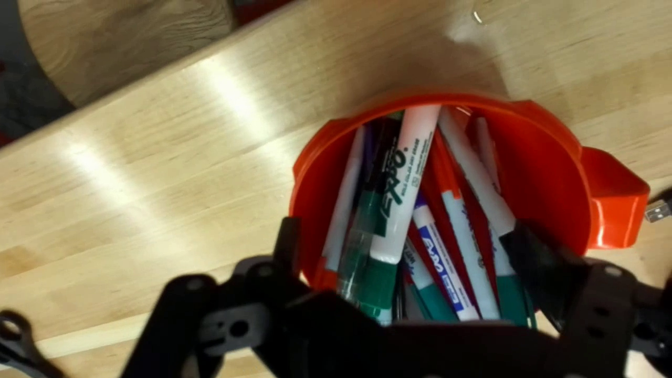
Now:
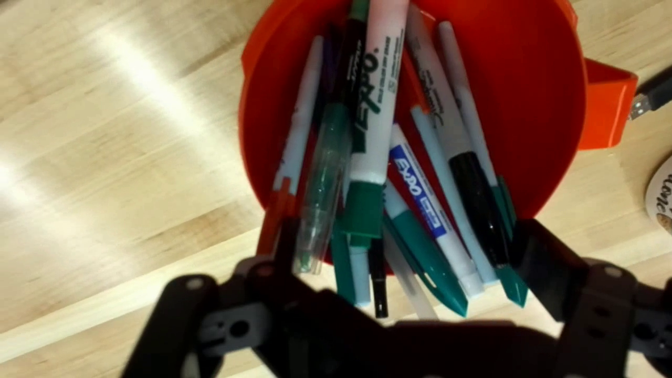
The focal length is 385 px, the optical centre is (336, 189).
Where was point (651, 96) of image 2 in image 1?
[670, 204]
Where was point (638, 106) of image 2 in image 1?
[657, 211]
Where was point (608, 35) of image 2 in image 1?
[628, 147]
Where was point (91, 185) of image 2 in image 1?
[166, 226]
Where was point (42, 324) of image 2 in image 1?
[116, 326]
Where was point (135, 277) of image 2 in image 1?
hidden
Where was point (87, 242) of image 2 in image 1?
[157, 268]
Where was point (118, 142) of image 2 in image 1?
[190, 197]
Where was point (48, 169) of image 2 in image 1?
[135, 211]
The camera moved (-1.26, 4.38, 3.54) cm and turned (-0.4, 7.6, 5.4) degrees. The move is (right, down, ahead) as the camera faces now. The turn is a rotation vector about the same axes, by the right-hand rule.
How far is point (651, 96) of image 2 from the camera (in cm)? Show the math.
In image 1: (670, 204)
Lens distortion: small
With the camera's turn undone = (670, 204) rotated by (0.4, -7.6, -5.4) degrees = (589, 174)
Shift in y = 174 − 96 = 78 px
Pixels from centre = 174 − 189 = -15 px
Depth = (focal length × move down − pixels from centre × move ahead) ÷ shift = (385 × 4.38 − (-15) × 3.54) ÷ 78 = (1686.3 − (-53.1)) ÷ 78 = 1739.4 ÷ 78 = 22.3 cm
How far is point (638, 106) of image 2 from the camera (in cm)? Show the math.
In image 1: (657, 211)
Lens distortion: small
With the camera's turn undone = (657, 211) rotated by (0.4, -7.6, -5.4) degrees = (579, 181)
Shift in y = 181 − 106 = 75 px
Pixels from centre = 181 − 189 = -8 px
Depth = (focal length × move down − pixels from centre × move ahead) ÷ shift = (385 × 4.38 − (-8) × 3.54) ÷ 75 = (1686.3 − (-28.32)) ÷ 75 = 1714.62 ÷ 75 = 22.9 cm
